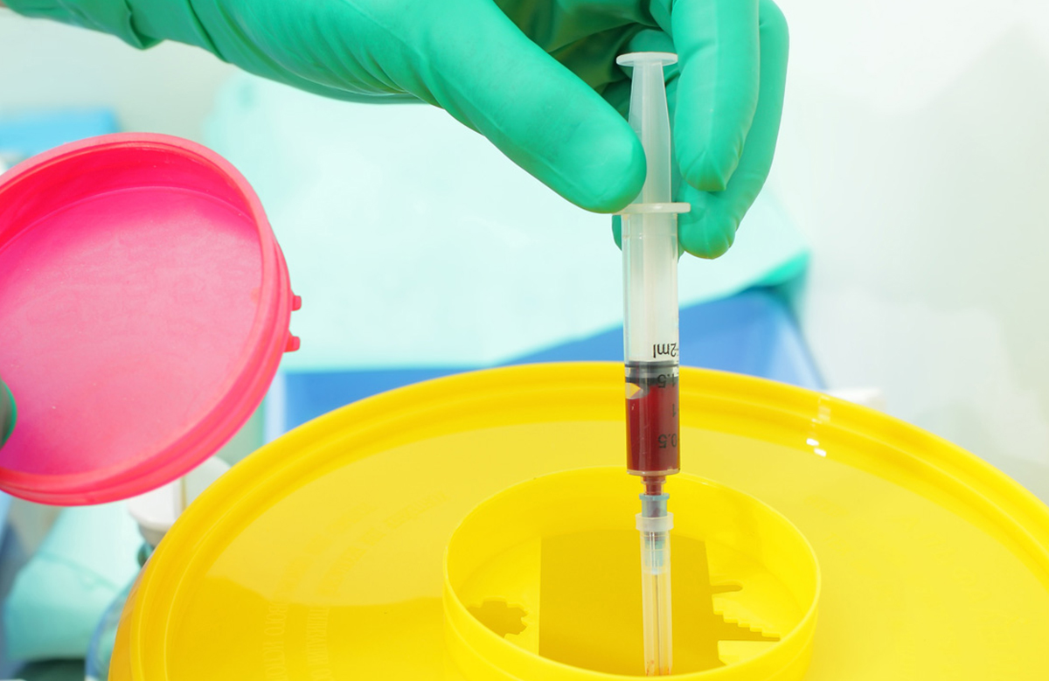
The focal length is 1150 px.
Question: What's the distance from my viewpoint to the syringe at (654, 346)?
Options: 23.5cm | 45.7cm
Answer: 23.5cm

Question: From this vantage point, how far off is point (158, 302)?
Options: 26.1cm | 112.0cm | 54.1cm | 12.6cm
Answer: 26.1cm

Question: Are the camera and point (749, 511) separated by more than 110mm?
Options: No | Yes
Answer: Yes

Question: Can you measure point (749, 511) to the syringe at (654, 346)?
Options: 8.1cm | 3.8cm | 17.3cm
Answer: 3.8cm

